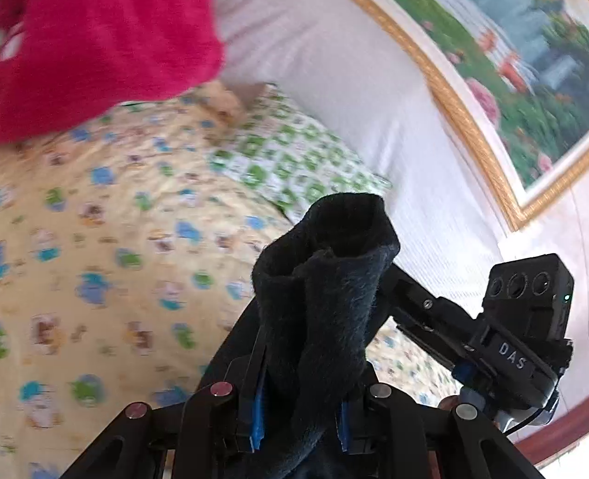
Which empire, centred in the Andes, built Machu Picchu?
The Inca Empire
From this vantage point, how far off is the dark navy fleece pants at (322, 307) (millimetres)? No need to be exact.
71
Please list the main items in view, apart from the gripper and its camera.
Dark fabric, printed bedsheet, patterned pillow, pink textile, framed picture
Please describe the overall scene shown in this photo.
The photo shows a bed covered with a pale yellow printed sheet, viewed at a tilted angle from a gripper. A piece of dark fabric is bunched up between the gripper's fingers. A patterned pillow, a bright pink textile and a colourful picture in a gold frame are also visible.
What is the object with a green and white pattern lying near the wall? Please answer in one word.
Pillow
